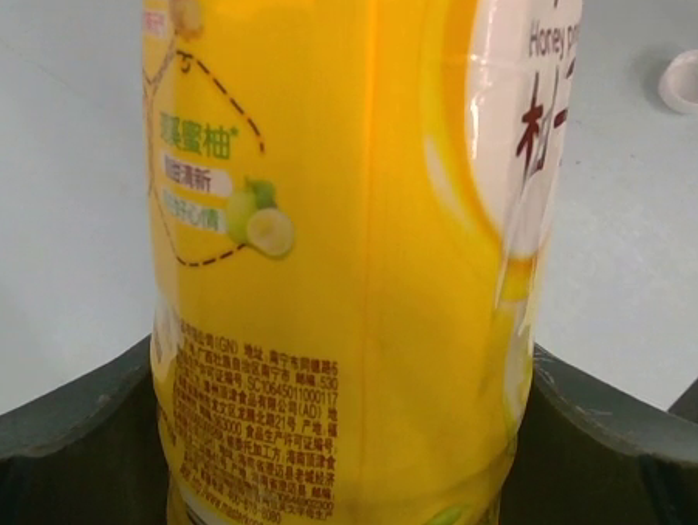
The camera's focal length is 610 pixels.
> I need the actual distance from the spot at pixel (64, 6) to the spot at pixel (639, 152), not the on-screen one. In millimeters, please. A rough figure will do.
361mm
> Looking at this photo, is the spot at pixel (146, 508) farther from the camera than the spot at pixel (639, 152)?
no
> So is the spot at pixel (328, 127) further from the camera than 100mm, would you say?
no
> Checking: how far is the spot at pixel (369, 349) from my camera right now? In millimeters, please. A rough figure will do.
72mm
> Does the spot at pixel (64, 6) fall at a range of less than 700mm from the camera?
yes
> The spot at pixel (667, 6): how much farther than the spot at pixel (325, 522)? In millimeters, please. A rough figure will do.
252mm
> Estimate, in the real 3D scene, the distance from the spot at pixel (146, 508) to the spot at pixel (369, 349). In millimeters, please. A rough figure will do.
56mm
